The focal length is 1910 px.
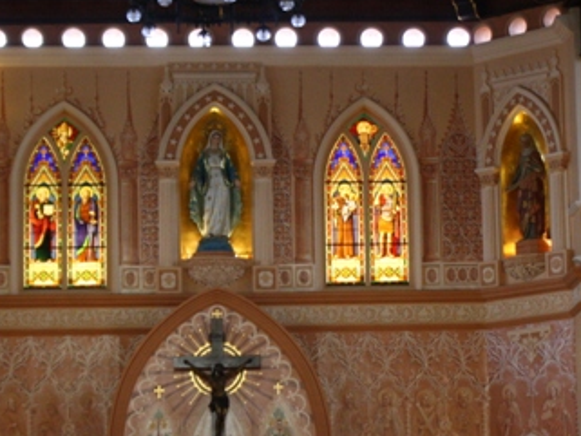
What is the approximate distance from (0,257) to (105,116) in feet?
10.1

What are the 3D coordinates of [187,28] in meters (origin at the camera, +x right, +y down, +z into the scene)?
(-1.81, -3.33, 33.54)

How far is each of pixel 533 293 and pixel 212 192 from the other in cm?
576

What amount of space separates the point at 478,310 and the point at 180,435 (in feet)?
18.2

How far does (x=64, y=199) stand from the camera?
33.5m

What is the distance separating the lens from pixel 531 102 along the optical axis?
32849 mm

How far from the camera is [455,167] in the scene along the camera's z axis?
33.6 metres

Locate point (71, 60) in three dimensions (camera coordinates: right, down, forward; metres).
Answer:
(-3.85, -2.77, 33.48)

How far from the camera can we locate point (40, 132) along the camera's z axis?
3346 centimetres

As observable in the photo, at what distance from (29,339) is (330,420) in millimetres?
5347

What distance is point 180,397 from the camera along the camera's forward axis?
32095 millimetres

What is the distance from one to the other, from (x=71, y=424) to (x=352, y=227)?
6020 millimetres

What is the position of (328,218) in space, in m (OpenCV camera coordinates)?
(0.67, 0.00, 33.60)

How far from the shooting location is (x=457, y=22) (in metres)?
34.2

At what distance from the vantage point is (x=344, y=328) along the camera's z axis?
32747 mm

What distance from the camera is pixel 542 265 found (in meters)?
32.4

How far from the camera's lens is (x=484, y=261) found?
109 feet

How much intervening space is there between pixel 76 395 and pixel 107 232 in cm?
297
